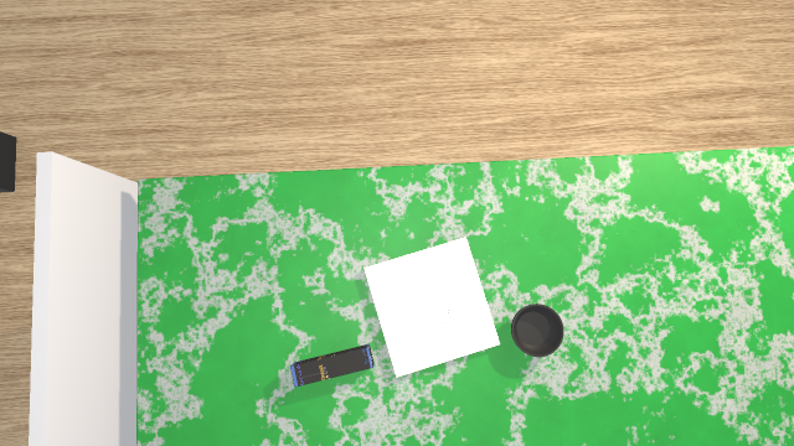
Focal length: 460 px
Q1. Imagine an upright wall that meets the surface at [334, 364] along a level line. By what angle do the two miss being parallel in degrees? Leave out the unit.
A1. 90

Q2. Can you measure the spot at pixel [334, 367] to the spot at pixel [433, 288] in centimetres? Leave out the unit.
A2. 20

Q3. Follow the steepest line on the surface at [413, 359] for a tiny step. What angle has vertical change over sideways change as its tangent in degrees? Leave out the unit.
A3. 0

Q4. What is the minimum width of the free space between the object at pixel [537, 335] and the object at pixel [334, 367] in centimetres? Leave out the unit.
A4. 22

